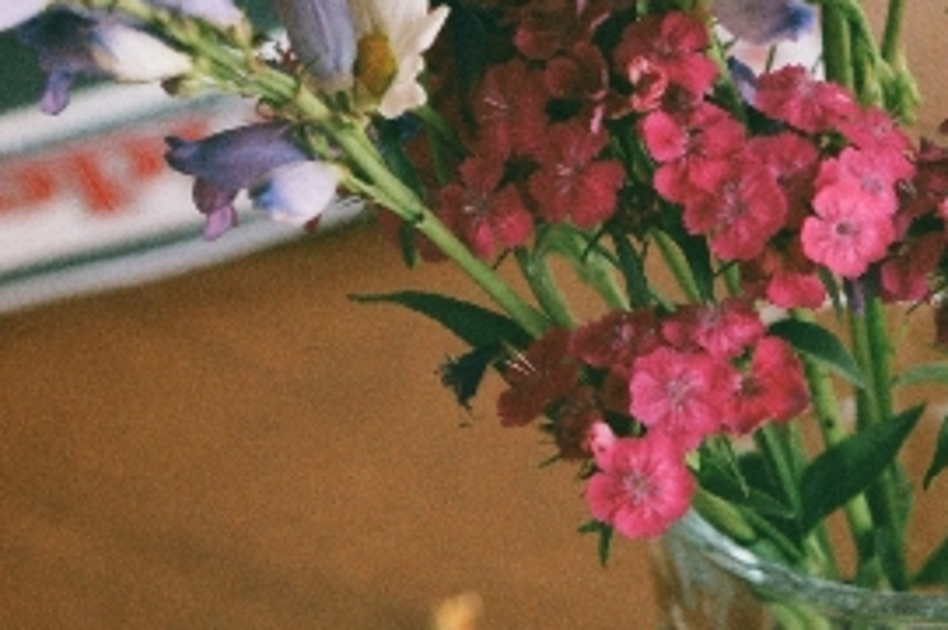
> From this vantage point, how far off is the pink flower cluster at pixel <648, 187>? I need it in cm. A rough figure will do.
Seen from the camera, the pink flower cluster at pixel <648, 187> lies at a depth of 66 cm.
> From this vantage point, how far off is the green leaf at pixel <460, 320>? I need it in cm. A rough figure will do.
Seen from the camera, the green leaf at pixel <460, 320> lies at a depth of 72 cm.
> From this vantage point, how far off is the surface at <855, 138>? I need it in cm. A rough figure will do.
Seen from the camera, the surface at <855, 138> lies at a depth of 64 cm.
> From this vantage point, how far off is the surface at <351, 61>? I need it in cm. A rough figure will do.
Seen from the camera, the surface at <351, 61> lies at a depth of 66 cm.
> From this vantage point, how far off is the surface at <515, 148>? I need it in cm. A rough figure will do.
Seen from the camera, the surface at <515, 148> lies at a depth of 65 cm.
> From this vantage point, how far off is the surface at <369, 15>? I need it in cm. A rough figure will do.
Seen from the camera, the surface at <369, 15> lies at a depth of 66 cm.
